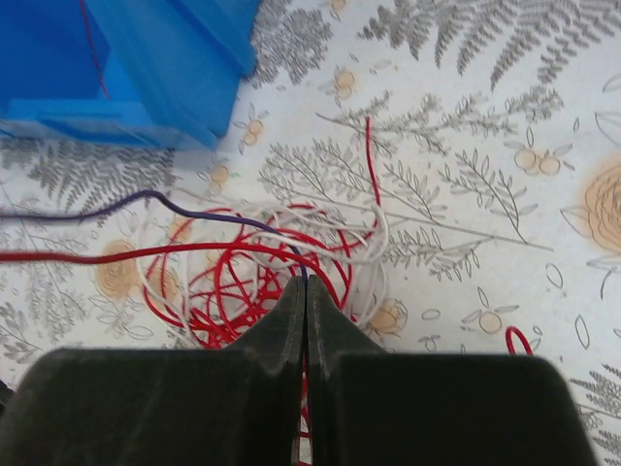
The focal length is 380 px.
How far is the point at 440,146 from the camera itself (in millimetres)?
191

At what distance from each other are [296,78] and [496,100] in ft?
0.37

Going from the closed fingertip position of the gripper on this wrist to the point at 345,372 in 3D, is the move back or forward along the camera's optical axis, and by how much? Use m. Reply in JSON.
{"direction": "back", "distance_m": 0.115}

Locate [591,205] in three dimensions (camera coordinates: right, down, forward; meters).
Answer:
(0.121, -0.014, 0.163)

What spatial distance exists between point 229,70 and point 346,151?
0.09 meters

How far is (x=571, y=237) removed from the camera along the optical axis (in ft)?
0.54

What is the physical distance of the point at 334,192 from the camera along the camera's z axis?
8.21 inches

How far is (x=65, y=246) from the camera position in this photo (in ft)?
0.92

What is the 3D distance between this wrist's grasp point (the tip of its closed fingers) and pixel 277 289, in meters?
0.06

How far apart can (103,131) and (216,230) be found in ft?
0.29

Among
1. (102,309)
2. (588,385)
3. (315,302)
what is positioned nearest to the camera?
(315,302)

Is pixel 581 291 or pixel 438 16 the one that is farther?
pixel 438 16

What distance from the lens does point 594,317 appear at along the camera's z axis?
155 millimetres

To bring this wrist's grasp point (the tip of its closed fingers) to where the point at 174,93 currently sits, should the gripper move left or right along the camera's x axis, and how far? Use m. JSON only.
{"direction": "left", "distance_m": 0.066}

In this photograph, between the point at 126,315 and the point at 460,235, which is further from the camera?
the point at 126,315

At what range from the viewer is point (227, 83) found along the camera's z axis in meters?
0.23

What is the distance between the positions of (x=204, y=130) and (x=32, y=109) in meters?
0.12

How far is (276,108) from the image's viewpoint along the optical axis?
0.763ft

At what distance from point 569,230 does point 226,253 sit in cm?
17.4

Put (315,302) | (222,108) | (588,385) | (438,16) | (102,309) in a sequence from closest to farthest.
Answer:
1. (315,302)
2. (588,385)
3. (438,16)
4. (222,108)
5. (102,309)

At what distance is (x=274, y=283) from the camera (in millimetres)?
211

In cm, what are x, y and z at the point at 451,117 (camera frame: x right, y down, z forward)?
(7.1, -6.0, 19.1)

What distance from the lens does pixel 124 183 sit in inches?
10.60

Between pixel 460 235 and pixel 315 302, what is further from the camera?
pixel 460 235

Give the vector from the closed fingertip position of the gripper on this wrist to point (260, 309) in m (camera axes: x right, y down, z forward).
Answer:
(-0.026, 0.021, 0.062)

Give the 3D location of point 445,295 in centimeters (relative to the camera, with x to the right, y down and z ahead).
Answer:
(6.3, 2.7, 17.8)

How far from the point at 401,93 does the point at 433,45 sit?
31 millimetres
